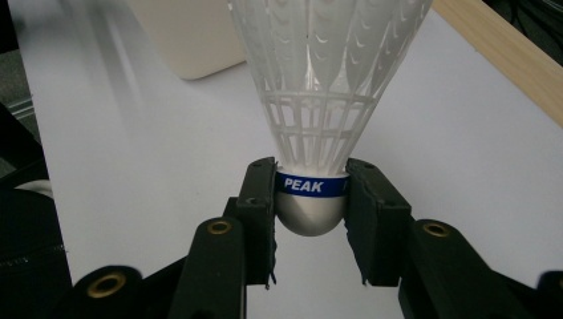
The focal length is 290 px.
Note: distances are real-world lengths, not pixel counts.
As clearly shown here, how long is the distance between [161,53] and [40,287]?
0.912 ft

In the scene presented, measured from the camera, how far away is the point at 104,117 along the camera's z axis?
330 mm

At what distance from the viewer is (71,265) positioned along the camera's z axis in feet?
0.874

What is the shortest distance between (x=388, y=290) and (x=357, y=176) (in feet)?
0.674

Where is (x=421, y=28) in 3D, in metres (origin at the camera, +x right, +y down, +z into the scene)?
(0.182, -0.170, 0.372)

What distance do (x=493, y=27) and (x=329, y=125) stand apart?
47.2cm

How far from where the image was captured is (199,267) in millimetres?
55

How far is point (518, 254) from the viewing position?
25.7 cm

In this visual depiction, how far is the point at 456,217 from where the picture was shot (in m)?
0.272

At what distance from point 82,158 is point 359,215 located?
0.329 metres

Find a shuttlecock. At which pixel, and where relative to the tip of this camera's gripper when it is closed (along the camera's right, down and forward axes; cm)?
[325, 80], offset (0.1, -2.4, -4.8)

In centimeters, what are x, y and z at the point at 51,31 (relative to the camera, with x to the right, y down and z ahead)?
(-30.8, -17.2, 38.4)

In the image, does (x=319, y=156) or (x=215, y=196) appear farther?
(x=215, y=196)

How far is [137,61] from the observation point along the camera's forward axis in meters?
0.361

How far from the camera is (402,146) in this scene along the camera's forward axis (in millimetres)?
303

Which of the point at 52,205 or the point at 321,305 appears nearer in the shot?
the point at 321,305

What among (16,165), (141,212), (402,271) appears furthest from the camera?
(16,165)

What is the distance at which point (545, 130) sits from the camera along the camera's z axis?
1.012 ft
